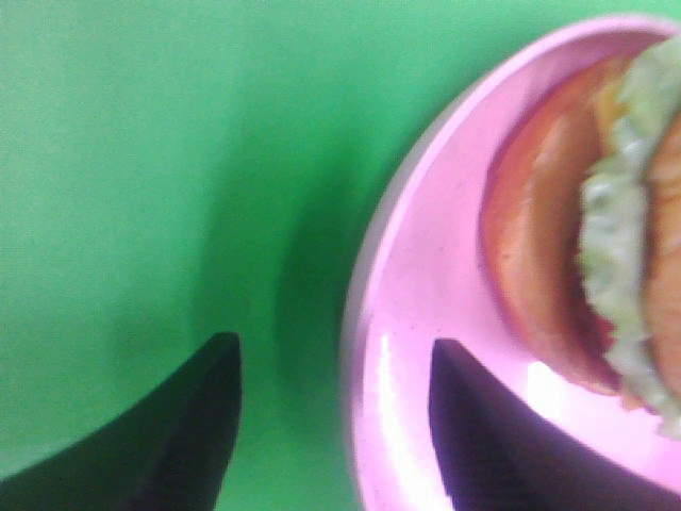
- Relative to where the hand is now, is the pink plate at (410, 309) left or right? Reply in plain English.
- Right, as far as I can tell.
- how far sideways is the burger at (596, 245) from the tool tip
Reply in plain English.
- It's 64 millimeters to the right.
- How much further along its pointing direction must the tool tip go to reach the level of the burger at (596, 245)? Reply in plain English.
- Estimated 21 millimeters.
- With 11 millimeters more along my pointing direction, would I still be short of the pink plate at (410, 309)? Answer yes or no.
- Yes.
